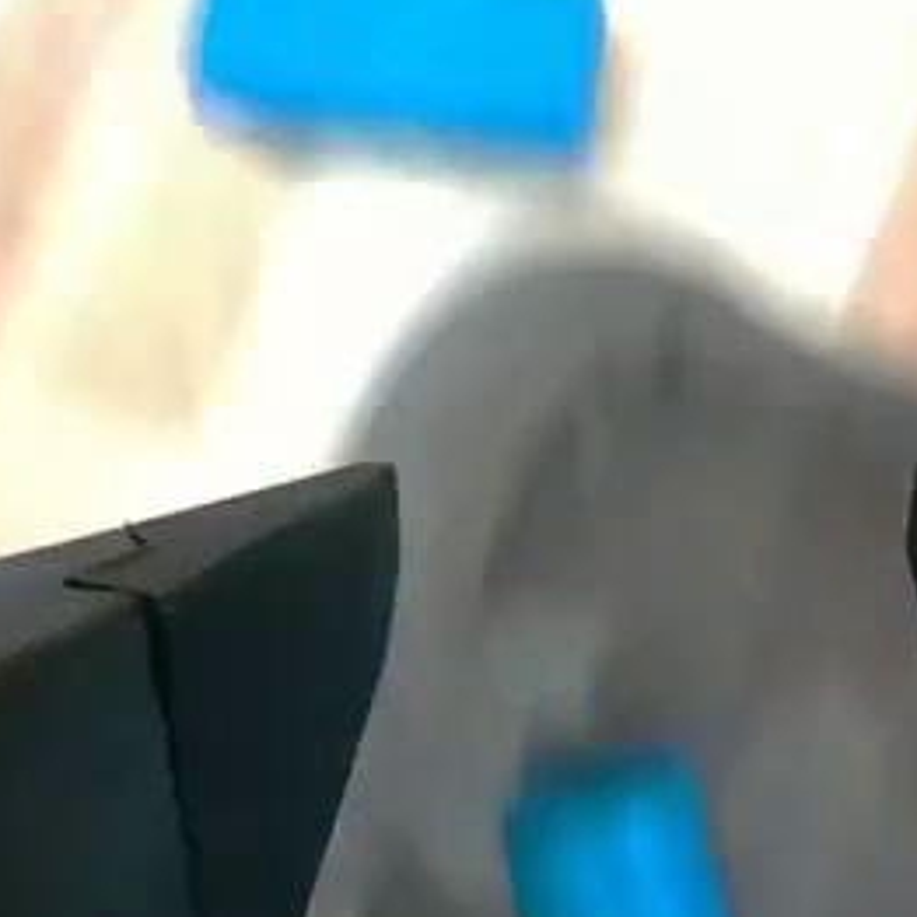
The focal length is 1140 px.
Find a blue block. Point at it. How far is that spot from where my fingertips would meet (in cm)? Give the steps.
Where the fingertips would meet: pixel (656, 519), depth ~ 11.0 cm
Blue block: pixel (610, 834), depth ~ 16.9 cm
Ahead = object depth - fingertip depth = 16.9 - 11.0 = 5.9 cm
Right of the fingertips ~ -0.1 cm
Down from the fingertips ~ 5.8 cm
Total distance = sqrt(ahead**2 + right**2 + down**2) = sqrt(5.9**2 + (-0.1)**2 + 5.8**2) = 8.3 cm
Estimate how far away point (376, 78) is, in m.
0.167
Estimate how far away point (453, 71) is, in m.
0.165
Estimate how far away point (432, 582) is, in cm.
19.1
